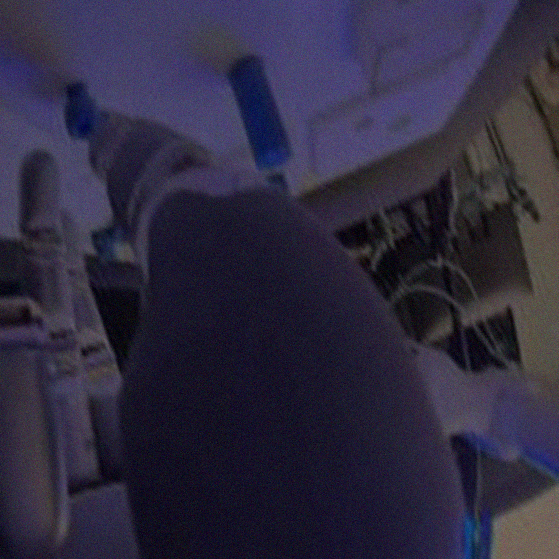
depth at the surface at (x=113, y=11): 98 mm
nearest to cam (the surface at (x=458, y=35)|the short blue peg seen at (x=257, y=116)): the short blue peg seen at (x=257, y=116)
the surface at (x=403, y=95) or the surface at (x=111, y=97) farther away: the surface at (x=403, y=95)
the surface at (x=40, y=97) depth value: 112 mm
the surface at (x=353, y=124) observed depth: 261 mm
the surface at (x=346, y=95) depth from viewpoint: 231 mm
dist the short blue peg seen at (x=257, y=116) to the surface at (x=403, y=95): 165 mm
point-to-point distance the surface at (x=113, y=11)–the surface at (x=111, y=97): 43 mm
